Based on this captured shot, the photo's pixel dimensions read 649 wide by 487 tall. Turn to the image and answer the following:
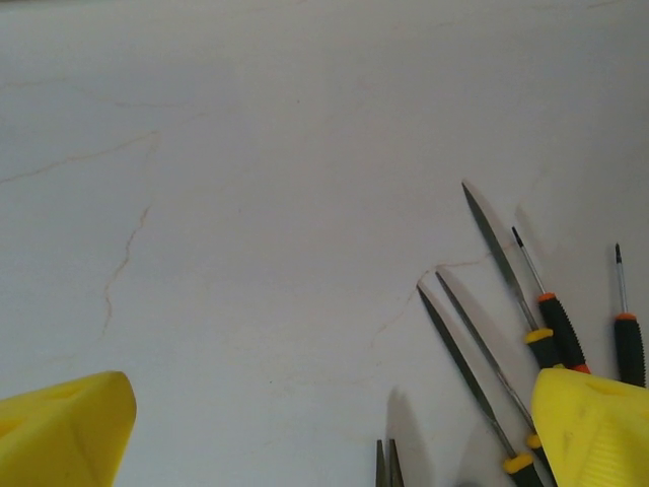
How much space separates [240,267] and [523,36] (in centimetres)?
31.2

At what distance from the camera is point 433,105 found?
0.32 meters

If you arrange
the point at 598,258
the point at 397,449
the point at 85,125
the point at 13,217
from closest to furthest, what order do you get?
the point at 397,449, the point at 598,258, the point at 13,217, the point at 85,125

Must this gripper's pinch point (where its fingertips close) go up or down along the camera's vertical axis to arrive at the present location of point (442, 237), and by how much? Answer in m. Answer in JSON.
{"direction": "up", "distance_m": 0.038}

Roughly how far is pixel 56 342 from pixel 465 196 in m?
0.30

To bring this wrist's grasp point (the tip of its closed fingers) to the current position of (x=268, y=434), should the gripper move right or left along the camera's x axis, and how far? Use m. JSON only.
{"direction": "left", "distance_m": 0.036}

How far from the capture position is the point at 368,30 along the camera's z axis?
13.90 inches

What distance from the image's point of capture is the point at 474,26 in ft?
1.15

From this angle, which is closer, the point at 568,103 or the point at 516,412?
the point at 516,412

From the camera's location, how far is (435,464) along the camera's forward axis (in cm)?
23.4

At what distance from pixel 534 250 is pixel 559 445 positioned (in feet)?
0.72

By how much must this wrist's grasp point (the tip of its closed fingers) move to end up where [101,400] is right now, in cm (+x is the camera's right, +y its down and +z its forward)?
(-4.8, -0.2, -1.1)

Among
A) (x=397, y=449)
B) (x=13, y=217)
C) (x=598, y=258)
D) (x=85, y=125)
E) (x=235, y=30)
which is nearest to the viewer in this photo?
(x=397, y=449)

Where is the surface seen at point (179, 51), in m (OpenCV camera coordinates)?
(-0.129, -0.171, 0.352)

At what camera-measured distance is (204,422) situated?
9.71 inches

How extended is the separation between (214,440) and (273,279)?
4.20 inches

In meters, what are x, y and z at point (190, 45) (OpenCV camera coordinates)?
(-0.121, -0.177, 0.355)

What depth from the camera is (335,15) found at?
361 mm

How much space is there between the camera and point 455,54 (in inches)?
13.40

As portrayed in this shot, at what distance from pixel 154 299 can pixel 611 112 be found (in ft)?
1.24

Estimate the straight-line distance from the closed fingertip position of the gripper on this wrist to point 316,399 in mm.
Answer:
168

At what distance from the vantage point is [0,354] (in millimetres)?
266

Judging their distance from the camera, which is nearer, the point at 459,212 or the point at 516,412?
the point at 516,412

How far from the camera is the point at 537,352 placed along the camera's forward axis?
0.25 meters

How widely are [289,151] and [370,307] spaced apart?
0.447ft

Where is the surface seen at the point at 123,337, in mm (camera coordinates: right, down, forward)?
(-136, 64, 267)

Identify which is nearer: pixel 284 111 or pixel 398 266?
pixel 398 266
